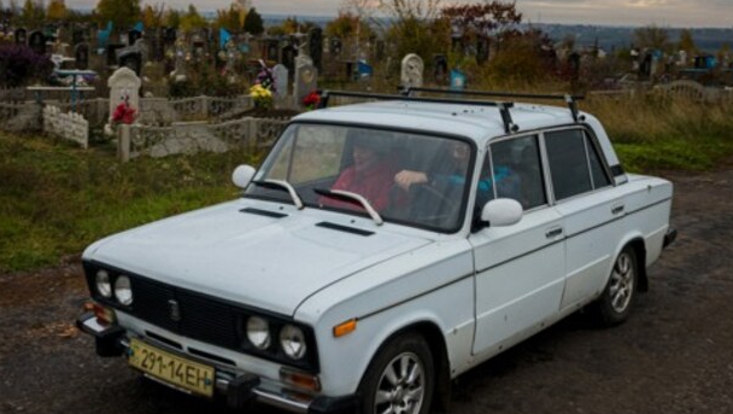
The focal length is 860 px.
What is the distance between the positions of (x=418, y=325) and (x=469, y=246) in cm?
54

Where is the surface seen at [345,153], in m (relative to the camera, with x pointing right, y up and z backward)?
(-0.13, 0.32, -5.20)

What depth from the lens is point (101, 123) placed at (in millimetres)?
15516

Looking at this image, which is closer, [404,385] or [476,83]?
[404,385]

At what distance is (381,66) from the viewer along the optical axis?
27069 millimetres

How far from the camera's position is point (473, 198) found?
4.71m

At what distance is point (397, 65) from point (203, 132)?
12.2m

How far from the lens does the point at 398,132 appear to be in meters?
5.09

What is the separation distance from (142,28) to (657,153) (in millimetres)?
30527

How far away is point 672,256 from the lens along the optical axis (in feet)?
27.9

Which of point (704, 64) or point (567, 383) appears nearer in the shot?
point (567, 383)

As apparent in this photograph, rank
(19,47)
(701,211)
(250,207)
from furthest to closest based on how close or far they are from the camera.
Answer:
1. (19,47)
2. (701,211)
3. (250,207)

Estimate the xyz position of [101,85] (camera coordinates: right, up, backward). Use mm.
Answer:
(-6340, 2917, -20426)

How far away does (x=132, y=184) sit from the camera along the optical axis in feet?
34.9

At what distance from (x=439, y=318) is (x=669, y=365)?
7.06 ft

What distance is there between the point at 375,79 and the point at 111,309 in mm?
20835

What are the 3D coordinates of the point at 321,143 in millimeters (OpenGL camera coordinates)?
(-285, 402, -5402)

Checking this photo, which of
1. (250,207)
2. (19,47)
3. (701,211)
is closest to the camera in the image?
(250,207)

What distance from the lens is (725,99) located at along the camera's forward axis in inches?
796

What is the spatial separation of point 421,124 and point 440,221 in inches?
27.4

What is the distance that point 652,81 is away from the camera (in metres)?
26.9

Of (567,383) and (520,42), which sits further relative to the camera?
(520,42)

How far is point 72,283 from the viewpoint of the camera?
703 cm
